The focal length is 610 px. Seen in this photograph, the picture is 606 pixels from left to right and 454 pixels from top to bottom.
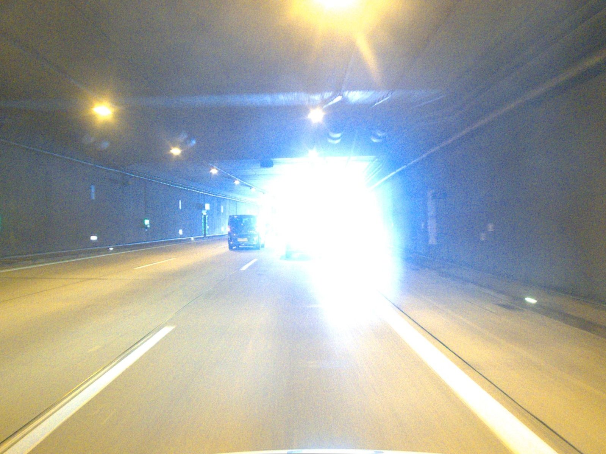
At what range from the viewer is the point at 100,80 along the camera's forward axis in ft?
50.4

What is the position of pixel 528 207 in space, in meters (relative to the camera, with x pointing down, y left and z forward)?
(-0.43, -5.24, 14.18)

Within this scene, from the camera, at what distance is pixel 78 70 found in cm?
1449

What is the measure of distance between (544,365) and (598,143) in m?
5.51

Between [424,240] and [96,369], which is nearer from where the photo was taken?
[96,369]

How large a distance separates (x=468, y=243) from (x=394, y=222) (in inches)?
653

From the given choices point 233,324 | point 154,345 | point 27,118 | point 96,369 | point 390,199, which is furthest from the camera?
point 390,199

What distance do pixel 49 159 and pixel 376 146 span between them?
16524mm

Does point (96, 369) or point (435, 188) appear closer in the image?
point (96, 369)

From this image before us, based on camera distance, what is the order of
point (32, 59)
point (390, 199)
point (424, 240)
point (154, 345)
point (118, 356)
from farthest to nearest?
point (390, 199) > point (424, 240) > point (32, 59) > point (154, 345) > point (118, 356)

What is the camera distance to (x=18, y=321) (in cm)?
938

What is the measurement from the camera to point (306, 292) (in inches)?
545

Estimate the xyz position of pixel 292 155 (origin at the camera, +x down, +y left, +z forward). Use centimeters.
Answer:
(-388, 60, 3490)

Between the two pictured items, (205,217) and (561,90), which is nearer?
(561,90)

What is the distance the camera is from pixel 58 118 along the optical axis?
24589mm

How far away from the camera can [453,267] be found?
20.0 meters

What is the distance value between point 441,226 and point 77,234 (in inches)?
677

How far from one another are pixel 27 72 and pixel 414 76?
31.6 ft

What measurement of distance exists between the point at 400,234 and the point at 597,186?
75.3 feet

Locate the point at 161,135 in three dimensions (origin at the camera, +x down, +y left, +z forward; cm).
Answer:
(-427, 690, 2987)

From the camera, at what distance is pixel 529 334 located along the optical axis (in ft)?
28.5

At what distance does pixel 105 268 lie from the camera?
800 inches

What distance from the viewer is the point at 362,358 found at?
6996mm
